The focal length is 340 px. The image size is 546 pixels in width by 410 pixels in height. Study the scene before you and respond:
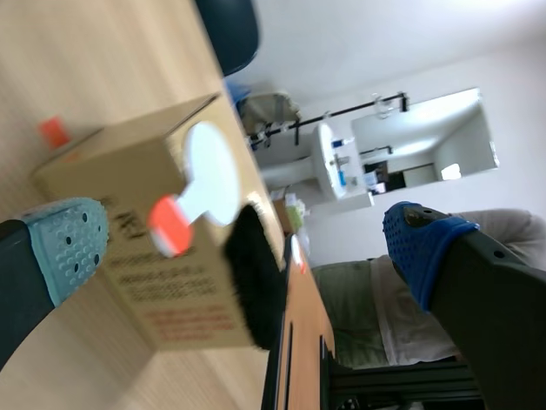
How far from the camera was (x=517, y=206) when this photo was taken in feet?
7.143

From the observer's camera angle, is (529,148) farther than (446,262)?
Yes

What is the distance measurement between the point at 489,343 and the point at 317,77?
7.518 feet

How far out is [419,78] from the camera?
7.698 ft

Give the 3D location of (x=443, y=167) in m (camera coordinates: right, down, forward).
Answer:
(1.400, -0.307, 2.755)

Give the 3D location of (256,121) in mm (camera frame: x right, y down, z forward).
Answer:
(-116, -604, 2457)

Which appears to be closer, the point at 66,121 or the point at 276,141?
the point at 66,121

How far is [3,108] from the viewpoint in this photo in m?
0.217

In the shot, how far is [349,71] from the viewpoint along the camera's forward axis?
7.128 feet

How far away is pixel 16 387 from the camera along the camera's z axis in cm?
19.4

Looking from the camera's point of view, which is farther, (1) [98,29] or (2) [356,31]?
(2) [356,31]

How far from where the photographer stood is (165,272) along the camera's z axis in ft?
0.775

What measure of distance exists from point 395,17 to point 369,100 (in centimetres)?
79.9

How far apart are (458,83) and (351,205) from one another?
1.101 meters

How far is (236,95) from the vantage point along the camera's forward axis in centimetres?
202.3

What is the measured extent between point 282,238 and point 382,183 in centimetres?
206.8

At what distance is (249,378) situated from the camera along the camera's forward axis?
46.3cm

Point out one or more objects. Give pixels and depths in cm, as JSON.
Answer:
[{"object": "box", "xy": [97, 170], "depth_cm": 20.4}]
